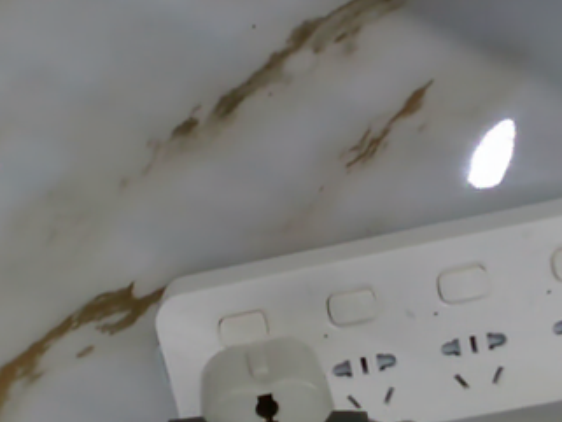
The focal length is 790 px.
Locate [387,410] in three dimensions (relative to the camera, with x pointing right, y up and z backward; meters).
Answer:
(0.042, -0.078, -0.309)

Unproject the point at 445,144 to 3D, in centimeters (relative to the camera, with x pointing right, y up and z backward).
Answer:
(6.5, 2.6, -31.3)

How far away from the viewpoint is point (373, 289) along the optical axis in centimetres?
29.9

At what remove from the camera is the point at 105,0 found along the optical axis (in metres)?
0.300

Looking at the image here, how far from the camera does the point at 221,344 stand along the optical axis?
302mm

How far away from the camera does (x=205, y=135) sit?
31.2 cm

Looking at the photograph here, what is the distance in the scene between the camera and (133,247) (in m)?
0.323

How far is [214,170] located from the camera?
315 mm

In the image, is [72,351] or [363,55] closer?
[363,55]

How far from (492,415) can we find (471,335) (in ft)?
0.195

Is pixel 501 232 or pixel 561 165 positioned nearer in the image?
pixel 501 232

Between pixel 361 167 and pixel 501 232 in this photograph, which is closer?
pixel 501 232

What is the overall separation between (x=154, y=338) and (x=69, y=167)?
0.261ft

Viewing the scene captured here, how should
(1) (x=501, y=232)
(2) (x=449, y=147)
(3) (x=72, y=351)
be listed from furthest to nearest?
(3) (x=72, y=351) > (2) (x=449, y=147) > (1) (x=501, y=232)

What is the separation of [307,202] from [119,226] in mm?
77

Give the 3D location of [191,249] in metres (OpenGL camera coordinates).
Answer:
(-0.037, -0.016, -0.323)

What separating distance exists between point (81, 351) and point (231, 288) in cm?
7.9

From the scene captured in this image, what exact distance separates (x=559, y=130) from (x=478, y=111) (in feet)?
0.107

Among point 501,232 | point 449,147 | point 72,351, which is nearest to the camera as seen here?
point 501,232

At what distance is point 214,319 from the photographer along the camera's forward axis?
0.990 ft

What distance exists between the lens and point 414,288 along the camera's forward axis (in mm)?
297

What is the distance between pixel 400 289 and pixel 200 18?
12.8 centimetres

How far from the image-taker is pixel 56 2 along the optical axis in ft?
0.984
